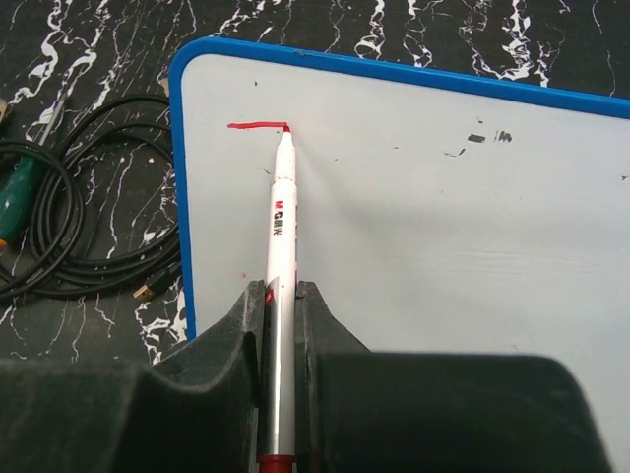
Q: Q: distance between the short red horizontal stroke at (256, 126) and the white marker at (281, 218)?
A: 2 inches
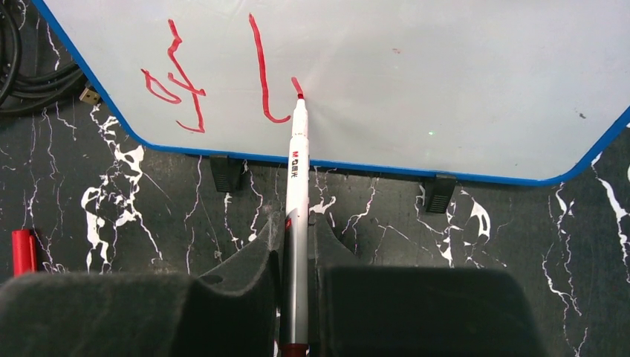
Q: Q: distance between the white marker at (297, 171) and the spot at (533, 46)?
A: 5 inches
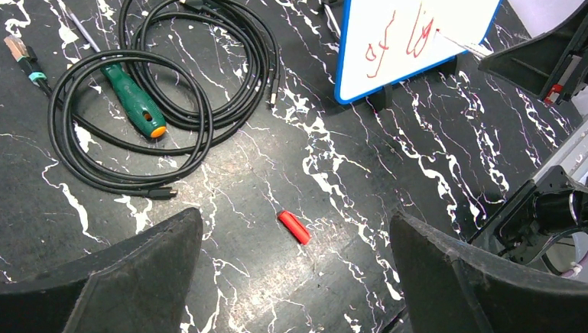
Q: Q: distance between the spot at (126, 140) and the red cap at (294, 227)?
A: 8 inches
